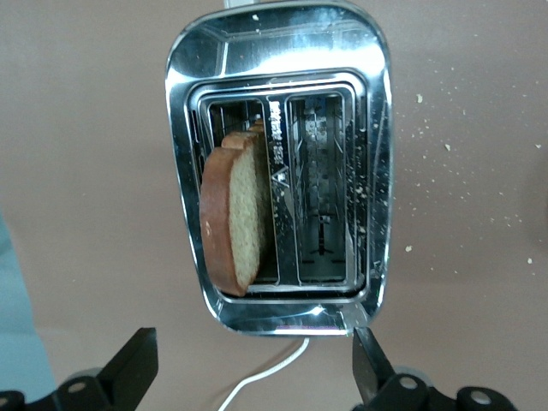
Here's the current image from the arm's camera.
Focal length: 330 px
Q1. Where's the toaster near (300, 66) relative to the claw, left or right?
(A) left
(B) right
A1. B

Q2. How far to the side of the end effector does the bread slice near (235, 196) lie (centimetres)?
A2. Left: 1.5 centimetres

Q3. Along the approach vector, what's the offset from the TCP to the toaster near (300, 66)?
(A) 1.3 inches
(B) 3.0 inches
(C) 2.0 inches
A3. C

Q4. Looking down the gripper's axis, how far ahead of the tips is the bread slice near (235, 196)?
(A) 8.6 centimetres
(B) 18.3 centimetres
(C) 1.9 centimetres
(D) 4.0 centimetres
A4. D

